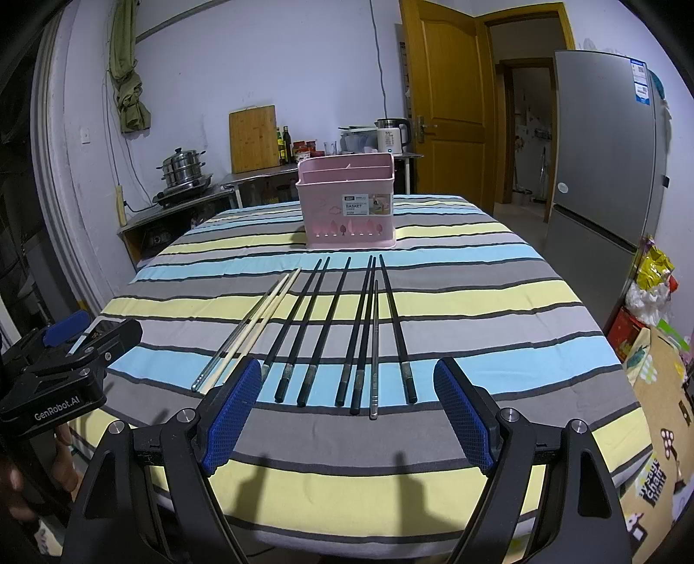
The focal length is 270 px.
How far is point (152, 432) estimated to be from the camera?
6.1 cm

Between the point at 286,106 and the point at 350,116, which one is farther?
the point at 350,116

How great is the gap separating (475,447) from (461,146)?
2.047 m

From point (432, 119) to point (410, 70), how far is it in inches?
14.81

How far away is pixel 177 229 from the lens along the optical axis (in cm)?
135.1

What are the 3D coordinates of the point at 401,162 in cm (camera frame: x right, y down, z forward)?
(36.0, -83.2, 155.5)

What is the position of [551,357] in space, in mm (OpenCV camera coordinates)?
(196, 63, 193)

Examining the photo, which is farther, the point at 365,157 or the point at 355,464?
the point at 365,157

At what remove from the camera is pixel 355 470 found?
0.147 m

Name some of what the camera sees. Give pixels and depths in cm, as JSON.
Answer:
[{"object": "pink basket", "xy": [347, 201], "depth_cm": 37.9}]

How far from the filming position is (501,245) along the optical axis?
36.5cm

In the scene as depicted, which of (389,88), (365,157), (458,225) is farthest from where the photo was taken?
(389,88)

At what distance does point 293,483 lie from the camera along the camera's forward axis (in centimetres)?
14.0

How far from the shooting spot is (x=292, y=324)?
27.9 centimetres

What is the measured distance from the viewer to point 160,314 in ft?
1.036

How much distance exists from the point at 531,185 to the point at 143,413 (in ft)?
14.251

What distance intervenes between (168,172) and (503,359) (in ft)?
5.499

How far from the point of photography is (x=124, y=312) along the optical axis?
32.8 cm
